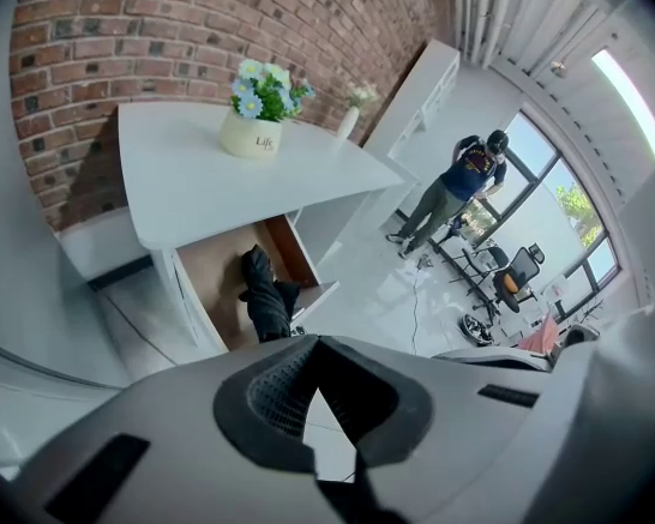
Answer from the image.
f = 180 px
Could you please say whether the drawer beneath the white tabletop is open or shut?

The drawer is open.

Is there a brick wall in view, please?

Yes, there is.

How far off is the spot at (x=418, y=174) from the point at (x=265, y=296) in meters? Answer in JSON.

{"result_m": 2.737}

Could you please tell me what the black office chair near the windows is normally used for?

Sitting on

If I'm looking through this camera, how far away is the point at (x=265, y=296) in meters? Answer in JSON.

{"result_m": 0.305}

Which of these is closer to the viewer: the spot at (x=259, y=137) or the spot at (x=438, y=127)? Answer in JSON.

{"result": "spot at (x=259, y=137)"}

At what distance from the camera does the spot at (x=322, y=114) appear in meters? Answer in JSON.

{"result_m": 0.924}

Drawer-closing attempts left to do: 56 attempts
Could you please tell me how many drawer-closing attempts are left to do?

56 attempts

